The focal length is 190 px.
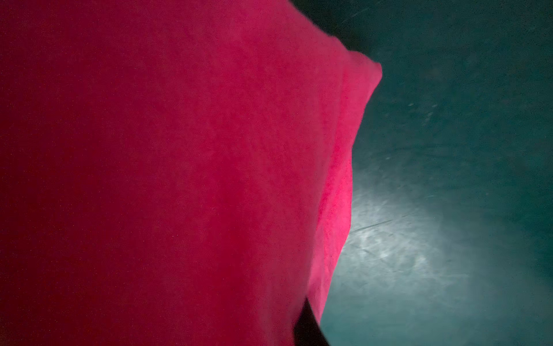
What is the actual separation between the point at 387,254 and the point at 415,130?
0.142 m

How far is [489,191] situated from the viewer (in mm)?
197

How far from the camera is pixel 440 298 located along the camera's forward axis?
237 mm

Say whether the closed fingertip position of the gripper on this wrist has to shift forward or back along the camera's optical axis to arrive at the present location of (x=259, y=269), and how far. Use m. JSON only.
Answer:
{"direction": "back", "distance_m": 0.037}

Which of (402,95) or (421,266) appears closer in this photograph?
(402,95)

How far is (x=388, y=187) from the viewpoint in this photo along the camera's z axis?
22.2 centimetres

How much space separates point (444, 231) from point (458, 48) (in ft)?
0.576

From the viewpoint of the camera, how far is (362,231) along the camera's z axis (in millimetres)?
242

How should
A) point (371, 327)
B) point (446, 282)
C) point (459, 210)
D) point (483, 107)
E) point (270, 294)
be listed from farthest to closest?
point (371, 327), point (446, 282), point (459, 210), point (483, 107), point (270, 294)

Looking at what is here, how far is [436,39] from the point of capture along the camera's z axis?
18.0 cm

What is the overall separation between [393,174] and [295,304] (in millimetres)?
203

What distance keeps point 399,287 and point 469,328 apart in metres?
0.091

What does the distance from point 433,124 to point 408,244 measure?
13.2 centimetres

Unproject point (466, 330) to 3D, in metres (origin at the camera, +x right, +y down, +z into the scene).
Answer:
(0.239, 0.187, 0.239)

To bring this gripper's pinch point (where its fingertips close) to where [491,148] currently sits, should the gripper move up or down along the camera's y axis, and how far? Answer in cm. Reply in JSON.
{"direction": "up", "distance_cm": 6.9}

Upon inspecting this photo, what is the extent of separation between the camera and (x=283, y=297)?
0.202ft

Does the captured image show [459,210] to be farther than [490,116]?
Yes

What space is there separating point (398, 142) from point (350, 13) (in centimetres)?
13.3

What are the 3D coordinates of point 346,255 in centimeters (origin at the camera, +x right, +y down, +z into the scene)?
(9.6, 10.7, 25.6)

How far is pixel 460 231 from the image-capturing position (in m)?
0.213

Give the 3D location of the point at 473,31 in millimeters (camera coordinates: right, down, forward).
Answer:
(179, -115, 172)

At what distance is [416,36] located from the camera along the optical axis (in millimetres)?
183

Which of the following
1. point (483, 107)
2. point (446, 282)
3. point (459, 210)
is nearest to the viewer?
point (483, 107)

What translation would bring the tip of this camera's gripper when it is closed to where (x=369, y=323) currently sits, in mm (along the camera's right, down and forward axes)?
(135, 153, 177)

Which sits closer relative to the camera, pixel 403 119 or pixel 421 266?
pixel 403 119

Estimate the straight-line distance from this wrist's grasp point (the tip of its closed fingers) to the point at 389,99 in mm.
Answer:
199

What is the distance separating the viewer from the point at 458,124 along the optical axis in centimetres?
19.1
